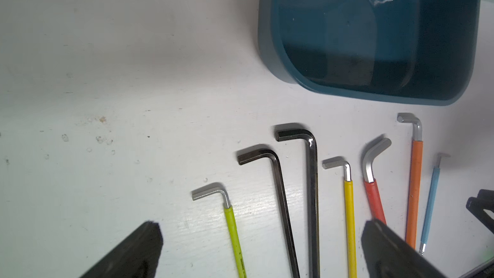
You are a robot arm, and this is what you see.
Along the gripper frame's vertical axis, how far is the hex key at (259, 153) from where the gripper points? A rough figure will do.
Down 5 cm
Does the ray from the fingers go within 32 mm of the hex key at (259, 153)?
No
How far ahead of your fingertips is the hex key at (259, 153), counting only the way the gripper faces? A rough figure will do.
11 cm
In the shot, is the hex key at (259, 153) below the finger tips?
No
